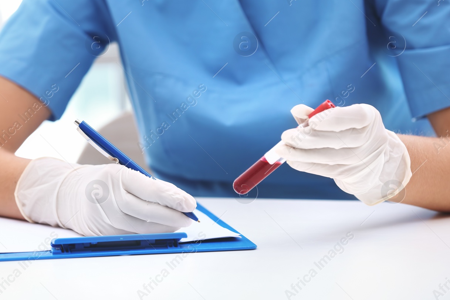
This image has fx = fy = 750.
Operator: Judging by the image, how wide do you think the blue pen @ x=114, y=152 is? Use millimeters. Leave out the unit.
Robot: 11
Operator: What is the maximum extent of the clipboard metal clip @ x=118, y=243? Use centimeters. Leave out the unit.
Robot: 10.4
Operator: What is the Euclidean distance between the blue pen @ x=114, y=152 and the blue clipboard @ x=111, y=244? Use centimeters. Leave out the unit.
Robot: 7.8
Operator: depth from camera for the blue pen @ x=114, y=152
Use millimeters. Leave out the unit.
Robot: 617
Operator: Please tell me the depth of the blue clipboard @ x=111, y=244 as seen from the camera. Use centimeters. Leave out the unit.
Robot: 58.0
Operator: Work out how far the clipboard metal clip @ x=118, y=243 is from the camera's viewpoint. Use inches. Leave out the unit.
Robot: 22.9
